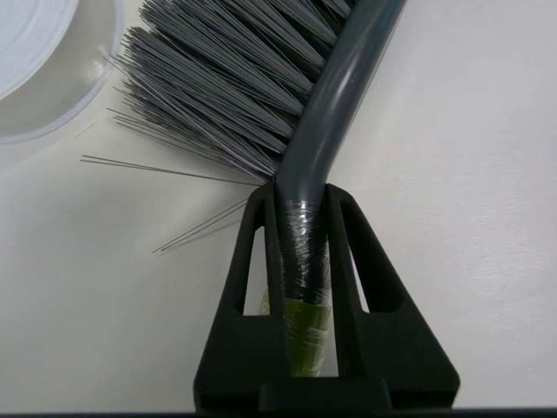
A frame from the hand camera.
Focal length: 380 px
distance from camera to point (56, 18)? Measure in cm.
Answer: 13.1 cm
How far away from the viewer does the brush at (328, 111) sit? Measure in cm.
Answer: 12.3 cm
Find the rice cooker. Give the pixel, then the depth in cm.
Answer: This image doesn't seem to have a rice cooker in it.
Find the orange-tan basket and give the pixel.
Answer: I can't spot any orange-tan basket.
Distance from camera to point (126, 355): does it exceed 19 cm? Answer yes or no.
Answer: no
